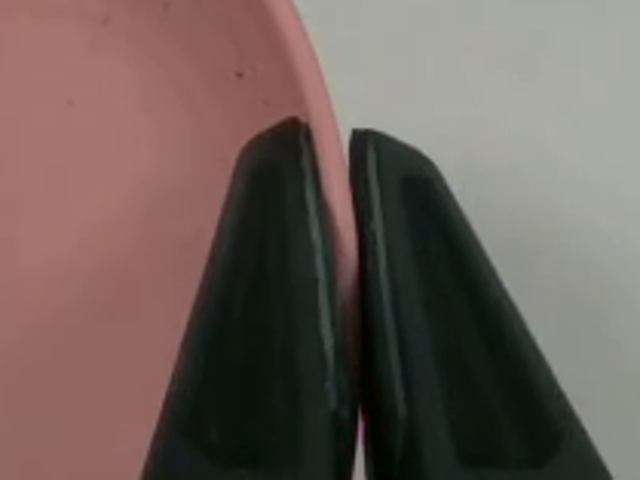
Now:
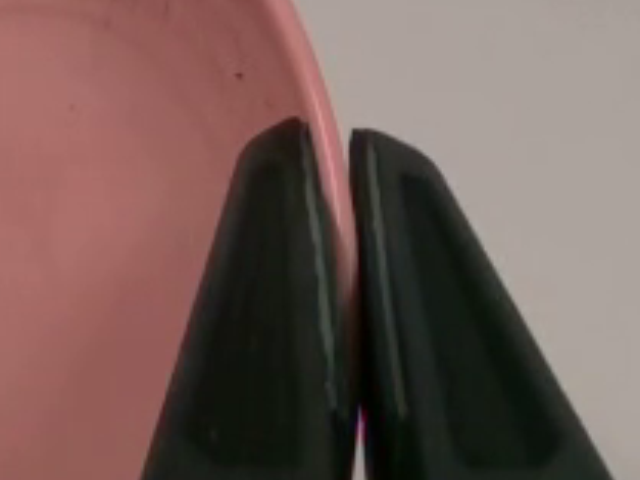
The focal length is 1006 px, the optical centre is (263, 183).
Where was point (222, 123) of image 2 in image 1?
moved
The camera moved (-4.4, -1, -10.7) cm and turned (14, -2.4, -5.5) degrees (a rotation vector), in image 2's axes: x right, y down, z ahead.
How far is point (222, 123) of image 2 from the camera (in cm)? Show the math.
Same point in image 1: it moved, so can't triangulate
Depth by eye ≈ 13.8 cm
